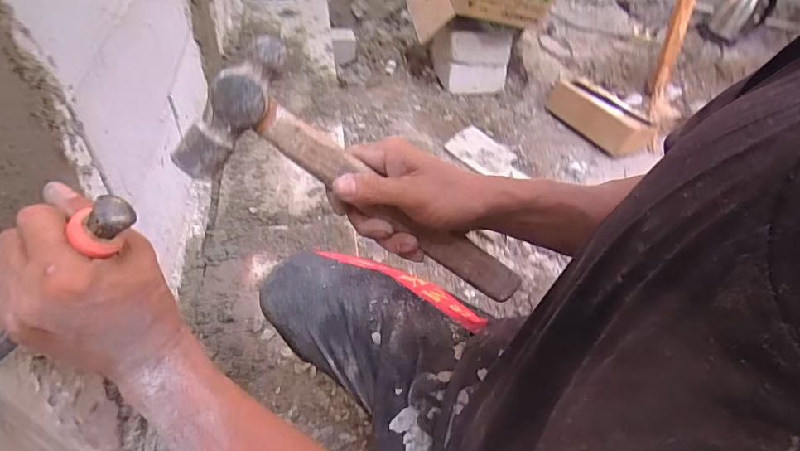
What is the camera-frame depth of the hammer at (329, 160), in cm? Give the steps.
Opposite edges: (247, 48), (505, 301)
True span parallel to the image plane ≈ 29.5 cm
Span in pixels = √((505 − 247)² + (301 − 48)²) = 361 px
Focal length ≈ 480 px
Distance from the camera = focal length × true span ÷ span in pixels = 480 × 29.5 ÷ 361 = 39.2 cm
